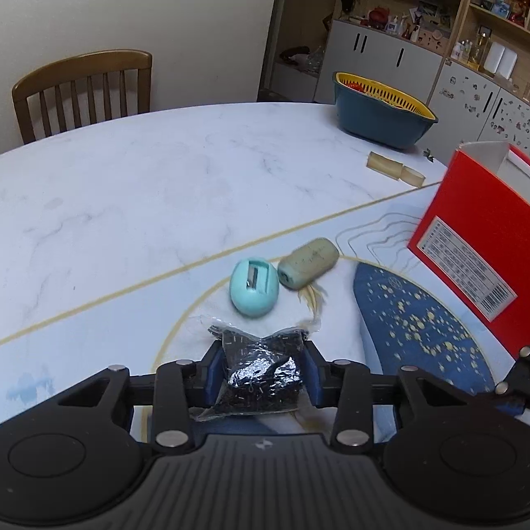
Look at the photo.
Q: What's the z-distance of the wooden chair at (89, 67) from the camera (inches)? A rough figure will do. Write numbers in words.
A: twenty-six inches
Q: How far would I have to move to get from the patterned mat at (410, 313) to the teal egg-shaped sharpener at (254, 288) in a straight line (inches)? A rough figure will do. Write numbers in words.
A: five inches
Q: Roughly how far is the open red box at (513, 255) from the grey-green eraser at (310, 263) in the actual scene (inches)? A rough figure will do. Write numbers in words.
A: seven inches
